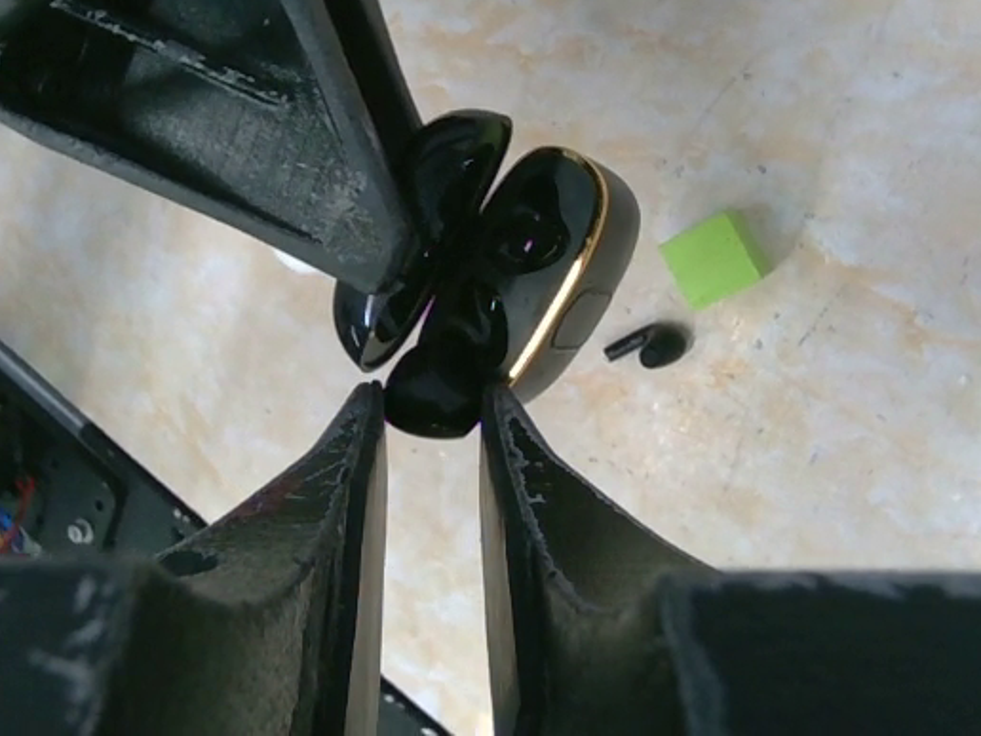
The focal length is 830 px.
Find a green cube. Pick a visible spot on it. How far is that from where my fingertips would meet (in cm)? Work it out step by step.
Where the fingertips would meet: at (438, 399), depth ≈ 14.9 cm
Green cube: at (713, 259), depth ≈ 26.8 cm
Forward = object depth - fingertip depth = 26.8 - 14.9 = 11.9 cm
Right of the fingertips ≈ 8.6 cm
Down from the fingertips ≈ -2.9 cm
Distance = sqrt(forward^2 + right^2 + down^2) = sqrt(11.9^2 + 8.6^2 + (-2.9)^2) = 15.0 cm
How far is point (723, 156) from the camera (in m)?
0.287
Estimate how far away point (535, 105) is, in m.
0.319
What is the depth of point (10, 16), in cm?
13.3
